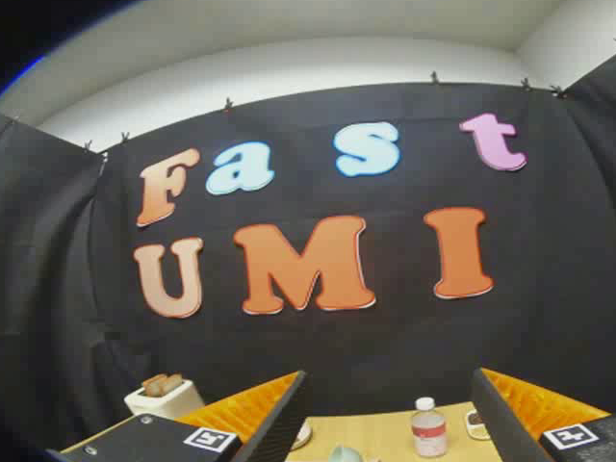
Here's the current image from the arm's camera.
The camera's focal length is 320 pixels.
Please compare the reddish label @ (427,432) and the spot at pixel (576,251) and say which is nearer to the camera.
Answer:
reddish label @ (427,432)
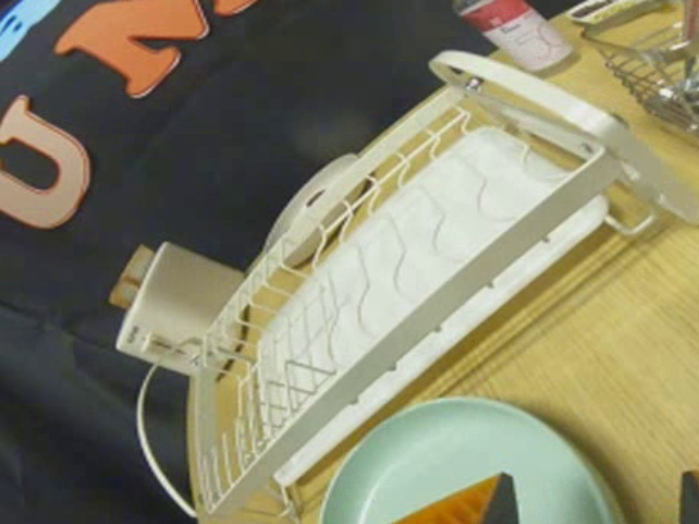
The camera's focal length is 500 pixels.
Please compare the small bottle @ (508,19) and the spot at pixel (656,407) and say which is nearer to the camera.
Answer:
spot at pixel (656,407)
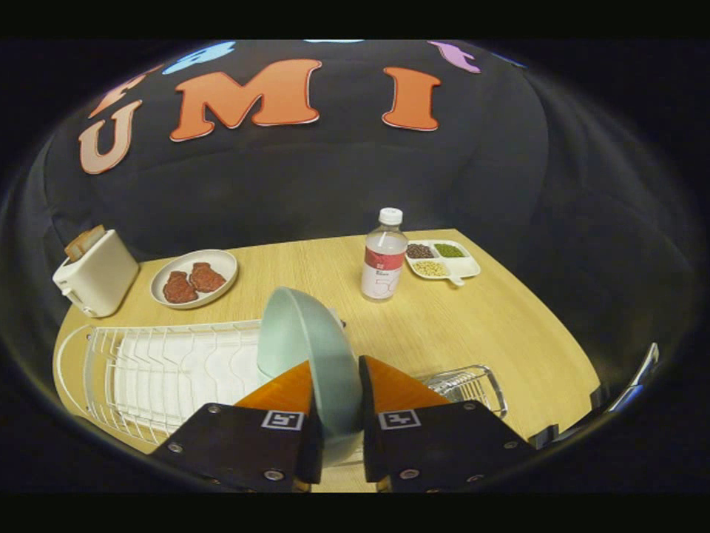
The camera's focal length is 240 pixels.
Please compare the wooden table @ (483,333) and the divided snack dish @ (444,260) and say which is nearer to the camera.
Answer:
wooden table
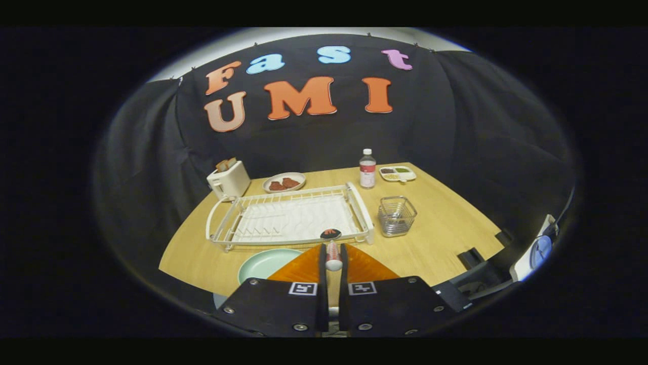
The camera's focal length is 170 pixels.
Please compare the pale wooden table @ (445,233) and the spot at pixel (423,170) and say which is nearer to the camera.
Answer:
pale wooden table @ (445,233)
